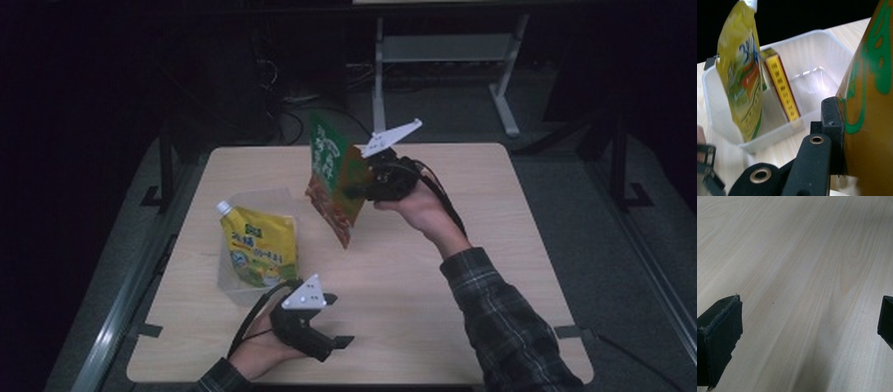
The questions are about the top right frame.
Which of the surface at <725, 178> and the surface at <725, 39> is at the front, depth-wise? Tell me briefly.
Answer:
the surface at <725, 39>
The surface at <836, 59> — depth? Tell me briefly.
Answer:
Roughly 0.347 m.
Find the distance between the slim yellow-and-red box at <781, 84> and the camera. Tell me briefly.
Answer:
About 0.258 m.
How far is the surface at <727, 79> from me, looking through this camera? Tell me briefly.
Answer:
Maybe 0.185 m.
From where this photo was taken, how far away is the surface at <771, 92>? Tell me briefly.
Answer:
I'd estimate 0.387 m.
Need depth of the surface at <710, 138> from the camera. Tell me briefly.
Answer:
That's 0.342 m.
